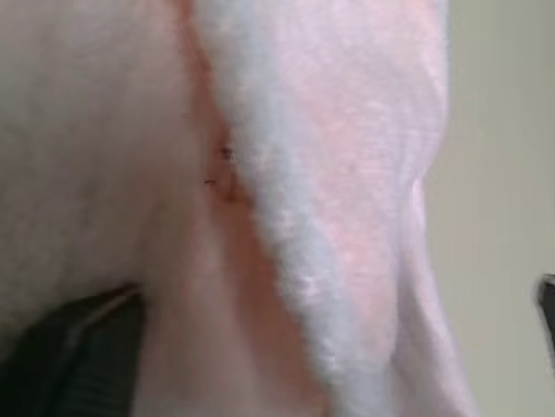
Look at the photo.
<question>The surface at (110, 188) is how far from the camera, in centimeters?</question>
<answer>8.6 centimeters</answer>
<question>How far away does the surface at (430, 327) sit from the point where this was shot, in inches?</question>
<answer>4.4 inches</answer>
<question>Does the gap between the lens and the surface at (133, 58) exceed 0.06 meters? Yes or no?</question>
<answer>yes</answer>
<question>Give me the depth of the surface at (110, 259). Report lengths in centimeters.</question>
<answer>8.6 centimeters</answer>
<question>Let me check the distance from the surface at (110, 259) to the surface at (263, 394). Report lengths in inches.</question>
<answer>1.5 inches</answer>
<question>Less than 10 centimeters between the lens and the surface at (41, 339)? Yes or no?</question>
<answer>yes</answer>
